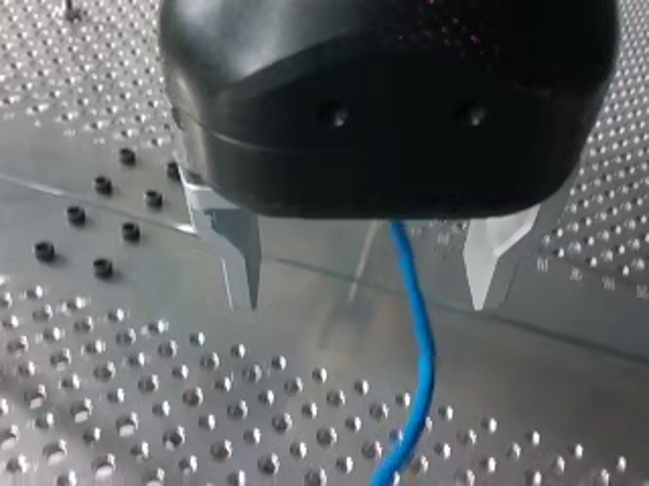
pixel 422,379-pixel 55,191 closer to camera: pixel 422,379
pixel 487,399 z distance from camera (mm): 290
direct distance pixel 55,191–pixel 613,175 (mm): 381
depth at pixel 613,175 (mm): 459
